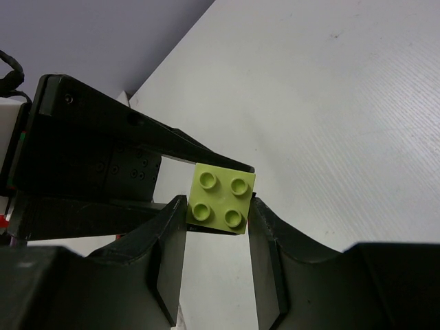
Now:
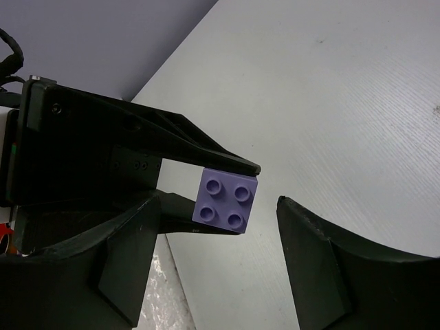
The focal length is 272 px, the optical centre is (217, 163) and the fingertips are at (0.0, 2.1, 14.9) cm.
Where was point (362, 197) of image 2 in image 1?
[374, 216]
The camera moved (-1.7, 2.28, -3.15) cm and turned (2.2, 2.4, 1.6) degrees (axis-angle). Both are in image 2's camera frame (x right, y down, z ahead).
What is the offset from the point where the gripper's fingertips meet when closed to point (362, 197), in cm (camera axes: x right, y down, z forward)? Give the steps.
Same point in image 1: (374, 216)
Lens distortion: small
Without the rotation = (374, 216) rotated by (-2.2, -2.4, -1.6) degrees = (362, 221)
Shift in y = 221 - 197 = 24 px
Pixels from centre = 221 - 163 = 58 px
Depth = (focal length * move down - pixels from centre * move ahead) / shift = (272 * 2.28 - 58 * (-3.15)) / 24 = (620.16 - (-182.7)) / 24 = 802.86 / 24 = 33.5 cm
Right of the camera ≈ 18.1 cm
Down from the camera ≈ 4.2 cm
Offset = (right, down, depth) - fingertips = (18.1, 4.2, 33.5) - (0.0, 2.1, 14.9) = (18.1, 2.1, 18.6) cm
Would the fingertips close on that exact spot? no
